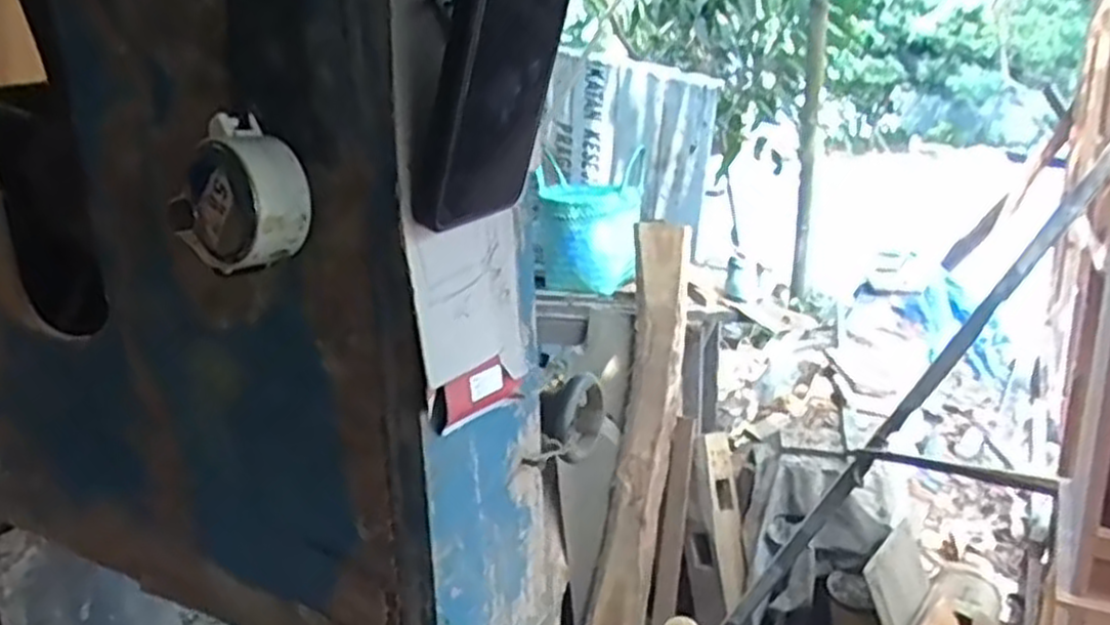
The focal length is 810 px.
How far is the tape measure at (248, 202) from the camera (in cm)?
38.0
